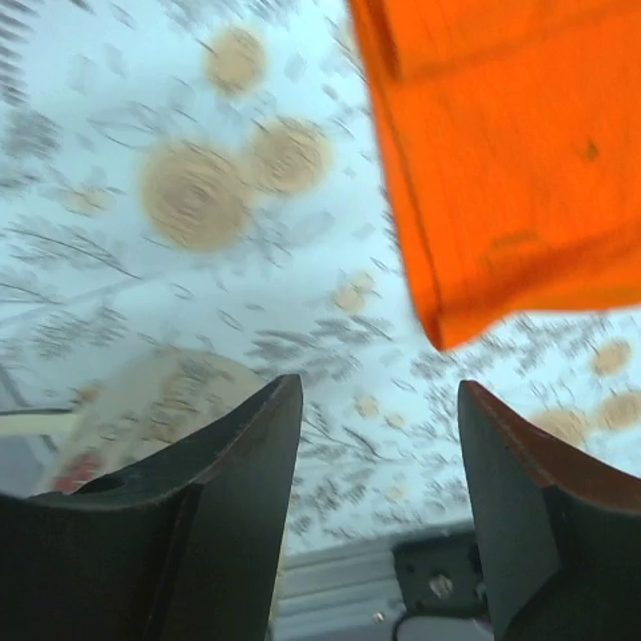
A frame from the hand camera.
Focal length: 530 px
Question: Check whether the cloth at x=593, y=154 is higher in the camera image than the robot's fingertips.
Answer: yes

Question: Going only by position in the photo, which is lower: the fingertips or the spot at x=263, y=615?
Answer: the spot at x=263, y=615

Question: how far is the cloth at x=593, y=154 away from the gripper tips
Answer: 0.141 metres

